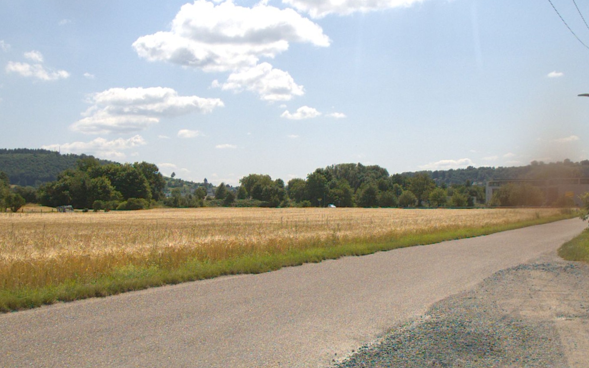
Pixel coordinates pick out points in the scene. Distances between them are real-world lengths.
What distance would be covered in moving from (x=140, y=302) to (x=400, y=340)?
4.09 meters

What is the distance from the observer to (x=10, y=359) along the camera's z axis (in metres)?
6.24

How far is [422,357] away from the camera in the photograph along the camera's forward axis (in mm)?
6837

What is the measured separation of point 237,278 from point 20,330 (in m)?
6.11

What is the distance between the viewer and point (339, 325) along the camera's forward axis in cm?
864

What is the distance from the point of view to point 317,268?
15.2 meters

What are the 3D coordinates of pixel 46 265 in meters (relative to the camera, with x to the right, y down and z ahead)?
(-4.18, 1.31, 11.55)

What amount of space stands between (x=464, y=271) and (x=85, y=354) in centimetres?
1033

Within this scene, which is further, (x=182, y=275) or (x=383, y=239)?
(x=383, y=239)

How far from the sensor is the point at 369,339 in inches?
314

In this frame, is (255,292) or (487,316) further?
(255,292)

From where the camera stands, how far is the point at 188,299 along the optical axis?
33.9ft

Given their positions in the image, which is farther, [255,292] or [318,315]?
[255,292]

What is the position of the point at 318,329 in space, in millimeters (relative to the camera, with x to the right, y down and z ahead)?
(284, 1658, 8351)

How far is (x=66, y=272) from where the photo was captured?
11950mm

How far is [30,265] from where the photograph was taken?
11293 millimetres

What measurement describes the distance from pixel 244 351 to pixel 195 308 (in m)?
2.50

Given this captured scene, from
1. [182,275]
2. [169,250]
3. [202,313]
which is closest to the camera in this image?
[202,313]

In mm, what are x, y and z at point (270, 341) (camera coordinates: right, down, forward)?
(-257, 1609, 7460)

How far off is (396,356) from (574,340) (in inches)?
84.1

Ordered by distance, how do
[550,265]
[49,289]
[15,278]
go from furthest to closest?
[550,265]
[15,278]
[49,289]

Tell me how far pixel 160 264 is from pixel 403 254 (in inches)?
300

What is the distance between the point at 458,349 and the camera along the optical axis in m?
7.22
